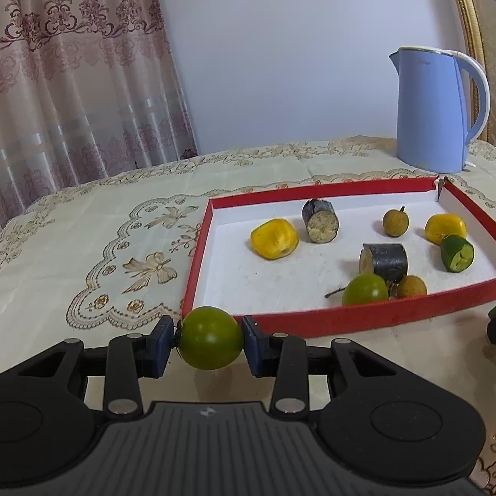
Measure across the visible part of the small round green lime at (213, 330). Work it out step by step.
Real size ≈ 3.1 cm
Endpoints: (206, 369), (217, 308)
Size in the image = √((217 − 206)² + (369 − 308)²) = 62 px
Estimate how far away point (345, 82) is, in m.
0.892
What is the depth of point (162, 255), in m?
0.324
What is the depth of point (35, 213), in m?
0.590
